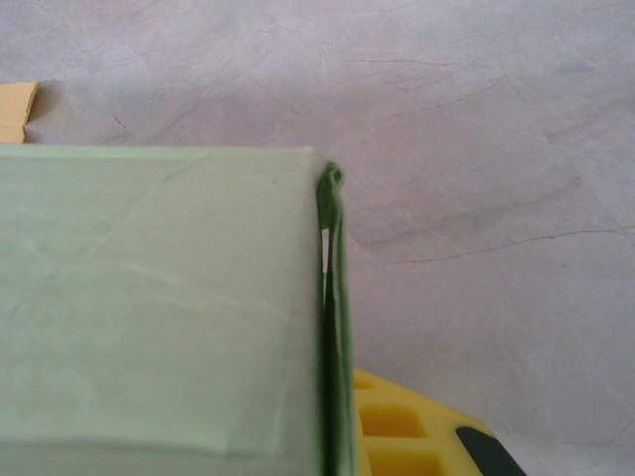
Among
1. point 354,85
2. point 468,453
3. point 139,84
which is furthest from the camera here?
point 139,84

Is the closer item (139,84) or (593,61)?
(593,61)

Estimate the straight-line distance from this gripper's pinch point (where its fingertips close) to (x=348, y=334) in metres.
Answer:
0.072

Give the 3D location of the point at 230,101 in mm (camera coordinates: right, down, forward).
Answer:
(-51, -85, 240)

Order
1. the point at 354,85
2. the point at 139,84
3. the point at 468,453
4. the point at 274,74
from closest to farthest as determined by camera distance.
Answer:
1. the point at 468,453
2. the point at 354,85
3. the point at 274,74
4. the point at 139,84

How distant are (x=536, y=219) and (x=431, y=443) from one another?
12.5cm

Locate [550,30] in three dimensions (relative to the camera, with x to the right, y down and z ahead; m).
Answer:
(0.108, -0.096, 0.176)

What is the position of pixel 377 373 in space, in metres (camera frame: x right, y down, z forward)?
(0.026, 0.054, 0.158)

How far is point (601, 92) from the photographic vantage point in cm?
15.9

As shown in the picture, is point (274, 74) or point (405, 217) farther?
point (274, 74)

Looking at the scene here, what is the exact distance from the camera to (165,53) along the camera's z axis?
28.2cm

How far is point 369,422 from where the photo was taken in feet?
0.234

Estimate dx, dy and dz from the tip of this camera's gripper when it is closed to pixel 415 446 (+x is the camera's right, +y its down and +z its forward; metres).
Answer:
(0.014, -0.004, -0.035)

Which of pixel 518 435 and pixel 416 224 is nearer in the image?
pixel 518 435

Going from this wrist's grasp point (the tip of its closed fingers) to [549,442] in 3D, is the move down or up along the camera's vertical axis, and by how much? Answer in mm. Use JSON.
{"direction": "down", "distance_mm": 33}

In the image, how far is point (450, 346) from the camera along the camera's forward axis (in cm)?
15.0

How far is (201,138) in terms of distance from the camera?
239 millimetres

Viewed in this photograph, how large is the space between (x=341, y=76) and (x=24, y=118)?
0.923ft

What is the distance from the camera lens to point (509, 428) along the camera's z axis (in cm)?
13.5

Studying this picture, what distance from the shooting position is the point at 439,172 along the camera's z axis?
6.89 inches

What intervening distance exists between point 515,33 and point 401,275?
128mm

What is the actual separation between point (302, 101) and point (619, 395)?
19.0 cm

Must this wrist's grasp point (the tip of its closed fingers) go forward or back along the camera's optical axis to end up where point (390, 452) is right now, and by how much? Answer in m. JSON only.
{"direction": "back", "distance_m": 0.035}

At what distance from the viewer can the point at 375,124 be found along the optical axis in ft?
0.640

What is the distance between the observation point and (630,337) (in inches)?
5.14

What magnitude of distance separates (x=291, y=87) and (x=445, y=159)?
0.333 feet

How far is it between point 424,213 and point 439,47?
0.091 meters
